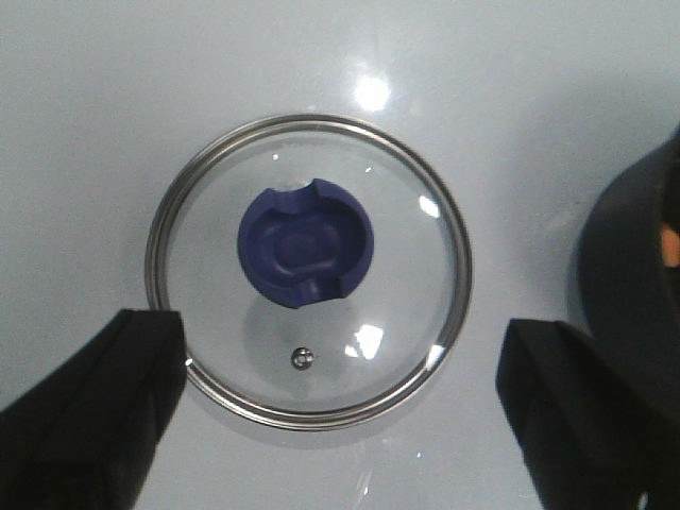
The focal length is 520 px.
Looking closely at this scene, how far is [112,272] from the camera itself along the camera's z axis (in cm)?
28.8

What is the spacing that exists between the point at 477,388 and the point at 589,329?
68mm

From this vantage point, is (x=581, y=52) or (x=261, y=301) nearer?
(x=261, y=301)

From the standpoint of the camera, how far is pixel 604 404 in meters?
0.080

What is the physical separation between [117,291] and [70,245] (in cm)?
3.8

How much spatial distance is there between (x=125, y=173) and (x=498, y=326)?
0.745 feet

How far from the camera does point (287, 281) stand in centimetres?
23.3

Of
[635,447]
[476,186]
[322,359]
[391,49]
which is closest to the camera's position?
[635,447]

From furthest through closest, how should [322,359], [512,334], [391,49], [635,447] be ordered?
1. [391,49]
2. [322,359]
3. [512,334]
4. [635,447]

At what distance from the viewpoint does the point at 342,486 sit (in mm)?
264

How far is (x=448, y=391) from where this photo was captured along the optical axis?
27.5 centimetres

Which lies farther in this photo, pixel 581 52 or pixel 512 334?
pixel 581 52

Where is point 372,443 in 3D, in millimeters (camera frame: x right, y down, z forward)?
(16, 109, 268)

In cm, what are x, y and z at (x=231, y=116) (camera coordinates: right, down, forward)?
(-6.6, -6.9, 31.3)

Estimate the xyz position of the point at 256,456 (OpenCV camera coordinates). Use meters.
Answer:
(-0.043, 0.114, 0.267)

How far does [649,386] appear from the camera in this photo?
7.7cm

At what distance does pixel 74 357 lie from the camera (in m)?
0.086

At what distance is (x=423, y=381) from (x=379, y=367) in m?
0.024

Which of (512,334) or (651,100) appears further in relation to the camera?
(651,100)

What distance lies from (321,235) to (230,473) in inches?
5.13

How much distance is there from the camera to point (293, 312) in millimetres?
285

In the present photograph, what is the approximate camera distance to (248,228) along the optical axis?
0.235m

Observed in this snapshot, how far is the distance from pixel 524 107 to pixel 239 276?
0.196 metres
